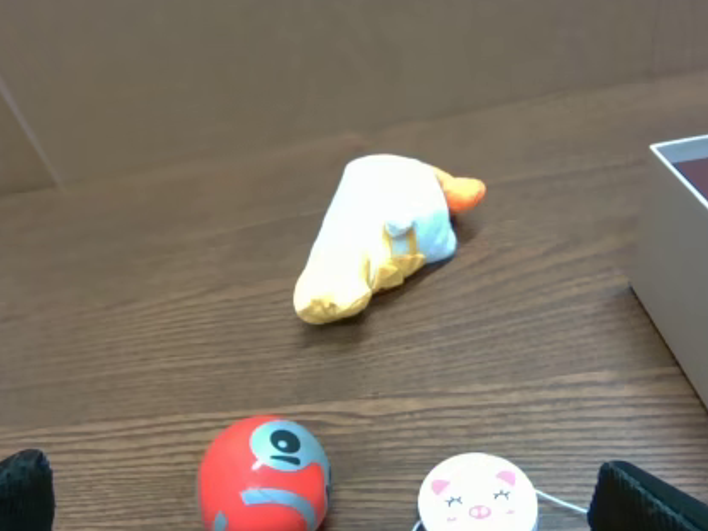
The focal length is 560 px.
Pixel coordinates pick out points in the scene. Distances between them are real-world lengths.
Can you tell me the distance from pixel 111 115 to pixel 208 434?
0.436m

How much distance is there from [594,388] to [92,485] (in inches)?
10.71

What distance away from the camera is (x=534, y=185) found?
451 mm

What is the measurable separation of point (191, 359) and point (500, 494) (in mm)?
214

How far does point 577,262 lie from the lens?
0.367 metres

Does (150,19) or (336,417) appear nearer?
(336,417)

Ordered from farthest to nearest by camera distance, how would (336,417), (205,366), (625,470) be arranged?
(205,366) > (336,417) > (625,470)

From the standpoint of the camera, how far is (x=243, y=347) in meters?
0.361

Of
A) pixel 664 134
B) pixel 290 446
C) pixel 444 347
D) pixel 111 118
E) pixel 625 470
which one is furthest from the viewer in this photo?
pixel 111 118

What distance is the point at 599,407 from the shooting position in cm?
27.6

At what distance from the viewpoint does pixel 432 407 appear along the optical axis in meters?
0.294

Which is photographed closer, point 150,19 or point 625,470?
point 625,470

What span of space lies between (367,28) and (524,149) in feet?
0.629

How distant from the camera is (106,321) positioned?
0.413m

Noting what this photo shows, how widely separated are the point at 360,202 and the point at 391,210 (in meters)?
0.021

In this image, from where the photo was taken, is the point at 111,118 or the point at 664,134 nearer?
the point at 664,134

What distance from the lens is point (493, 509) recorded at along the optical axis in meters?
0.233

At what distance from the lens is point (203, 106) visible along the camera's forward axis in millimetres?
593

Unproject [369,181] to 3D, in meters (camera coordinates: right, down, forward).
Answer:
(0.009, -0.054, 0.363)

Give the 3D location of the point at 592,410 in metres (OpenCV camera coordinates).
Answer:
(0.117, 0.071, 0.275)

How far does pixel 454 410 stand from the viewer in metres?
0.290

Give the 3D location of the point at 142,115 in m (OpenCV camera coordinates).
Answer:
(-0.232, -0.164, 0.601)

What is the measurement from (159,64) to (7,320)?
0.295 meters
